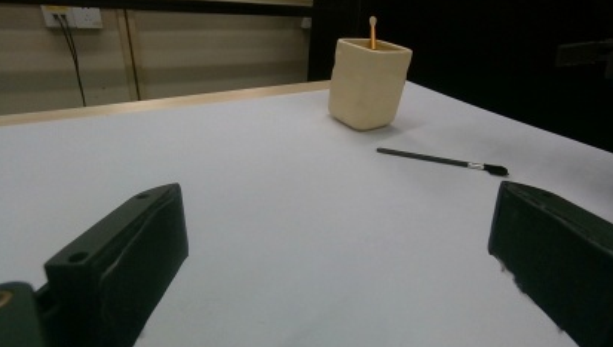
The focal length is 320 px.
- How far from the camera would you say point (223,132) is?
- About 15.7 inches
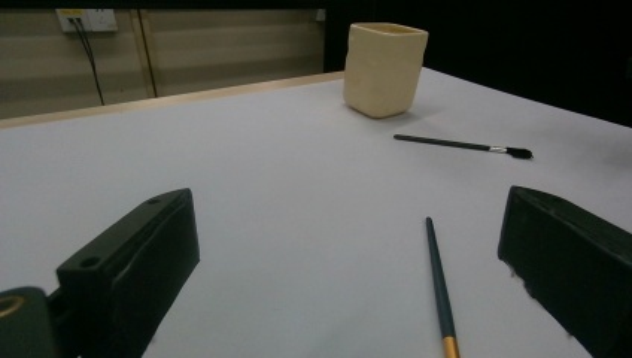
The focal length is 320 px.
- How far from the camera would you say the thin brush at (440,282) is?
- About 8.2 inches
